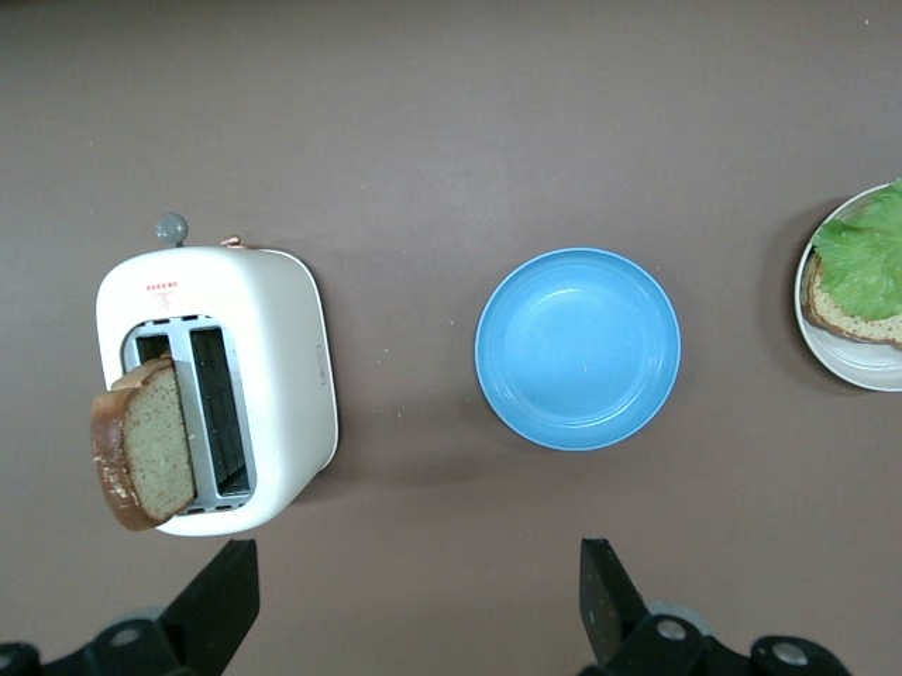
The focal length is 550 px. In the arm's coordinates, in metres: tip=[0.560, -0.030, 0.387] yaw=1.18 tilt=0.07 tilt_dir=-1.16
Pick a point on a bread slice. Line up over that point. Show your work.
Bread slice: pixel (138, 440)
Spot straight below the gripper: (465, 350)
Gap right in the picture ≈ -0.207 m
Gap up in the picture ≈ -0.023 m
Picture right, in the arm's axes = (cos(yaw), sin(yaw)) = (cos(1.18), sin(1.18)) = (0.381, 0.925)
Picture up, in the arm's axes = (-sin(yaw), cos(yaw)) = (-0.925, 0.381)
Move = gap right × picture right + gap up × picture up = -0.207 × (0.381, 0.925) + (-0.023) × (-0.925, 0.381) = (-0.058, -0.200) m
Target = tip + move = (0.560, -0.030) + (-0.058, -0.200) = (0.502, -0.230) m
Distance to move = √((-0.058)² + (-0.200)²) = 0.208 m
Lined up already (within 0.02 m)? 0.208 ≥ 0.02, so no
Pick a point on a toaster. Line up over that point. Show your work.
Toaster: pixel (233, 309)
Spot straight below the gripper: (465, 350)
Gap right in the picture ≈ -0.163 m
Gap up in the picture ≈ 0.057 m
Picture right, in the arm's axes = (cos(yaw), sin(yaw)) = (cos(1.18), sin(1.18)) = (0.381, 0.925)
Picture up, in the arm's axes = (-sin(yaw), cos(yaw)) = (-0.925, 0.381)
Move = gap right × picture right + gap up × picture up = -0.163 × (0.381, 0.925) + 0.057 × (-0.925, 0.381) = (-0.115, -0.129) m
Target = tip + move = (0.560, -0.030) + (-0.115, -0.129) = (0.445, -0.159) m
Distance to move = √((-0.115)² + (-0.129)²) = 0.173 m
Lined up already (within 0.02 m)? 0.173 ≥ 0.02, so no
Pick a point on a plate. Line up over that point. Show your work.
Plate: pixel (578, 334)
Spot straight below the gripper: (465, 350)
Gap right in the picture ≈ 0.113 m
Gap up in the picture ≈ 0.016 m
Picture right, in the arm's axes = (cos(yaw), sin(yaw)) = (cos(1.18), sin(1.18)) = (0.381, 0.925)
Picture up, in the arm's axes = (-sin(yaw), cos(yaw)) = (-0.925, 0.381)
Move = gap right × picture right + gap up × picture up = 0.113 × (0.381, 0.925) + 0.016 × (-0.925, 0.381) = (0.028, 0.111) m
Target = tip + move = (0.560, -0.030) + (0.028, 0.111) = (0.588, 0.081) m
Distance to move = √(0.028² + 0.111²) = 0.114 m
Lined up already (within 0.02 m)? 0.114 ≥ 0.02, so no
